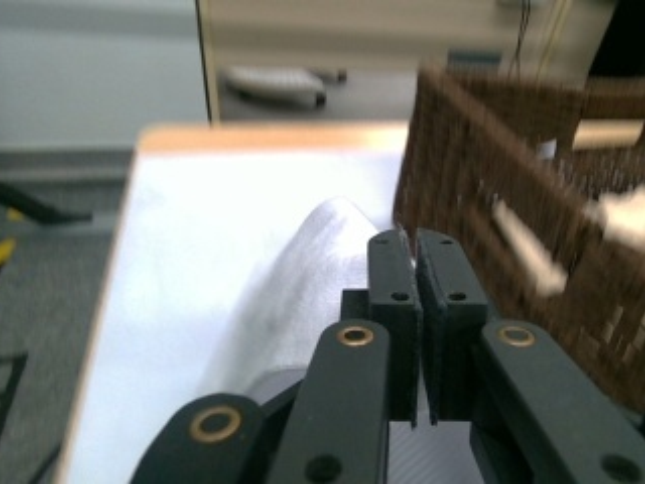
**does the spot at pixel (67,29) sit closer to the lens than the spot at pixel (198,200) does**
no

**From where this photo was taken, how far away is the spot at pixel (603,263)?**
152 millimeters

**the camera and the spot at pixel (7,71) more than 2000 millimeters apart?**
no

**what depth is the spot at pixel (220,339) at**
256 millimeters

